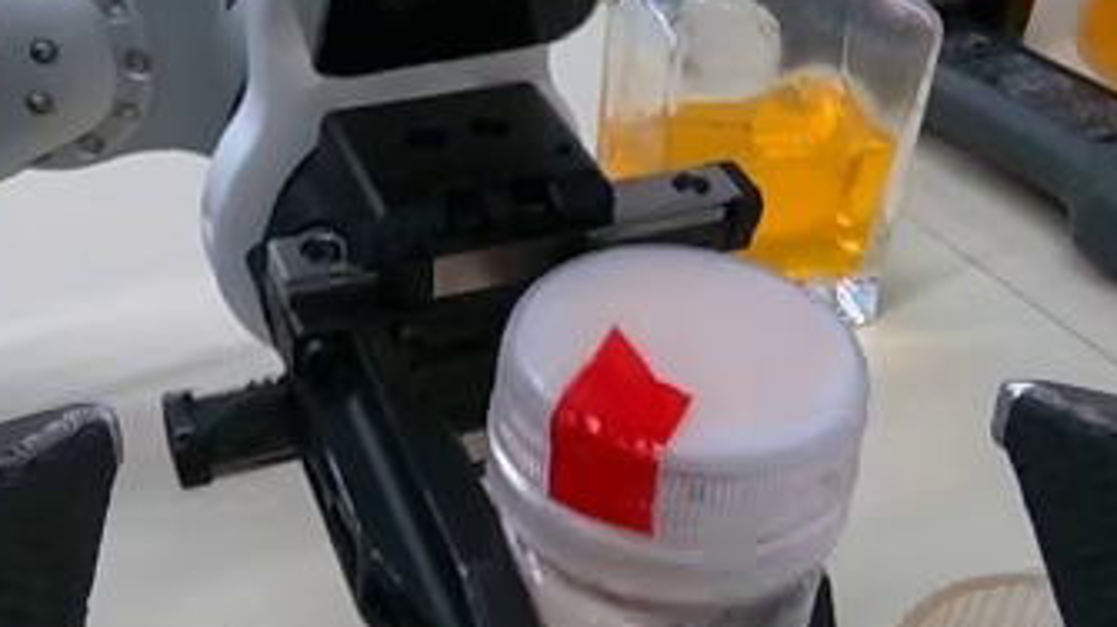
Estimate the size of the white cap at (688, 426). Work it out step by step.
Physical size ≈ 3.4 cm
Edges: (494, 388), (854, 460)
Apparent size = √((854 − 494)² + (460 − 388)²) = 367 px
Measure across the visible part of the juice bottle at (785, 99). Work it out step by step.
Physical size ≈ 9.9 cm
Edges: (608, 59), (916, 130)
Apparent size = √((916 − 608)² + (130 − 59)²) = 316 px
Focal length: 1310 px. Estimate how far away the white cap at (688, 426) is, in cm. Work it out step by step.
Distance from the camera = focal length × physical size ÷ apparent size = 1310 × 3.4 ÷ 367 = 12.1 cm
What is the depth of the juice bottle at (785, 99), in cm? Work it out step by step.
Distance from the camera = focal length × physical size ÷ apparent size = 1310 × 9.9 ÷ 316 = 41.0 cm
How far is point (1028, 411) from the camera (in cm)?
9.9
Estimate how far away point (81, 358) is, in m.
0.433
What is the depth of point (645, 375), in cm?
11.8
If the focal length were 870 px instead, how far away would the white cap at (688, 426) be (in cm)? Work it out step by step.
Distance from the camera = focal length × physical size ÷ apparent size = 870 × 3.4 ÷ 367 = 8.1 cm
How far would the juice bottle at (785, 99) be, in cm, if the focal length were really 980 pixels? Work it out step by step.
Distance from the camera = focal length × physical size ÷ apparent size = 980 × 9.9 ÷ 316 = 30.7 cm
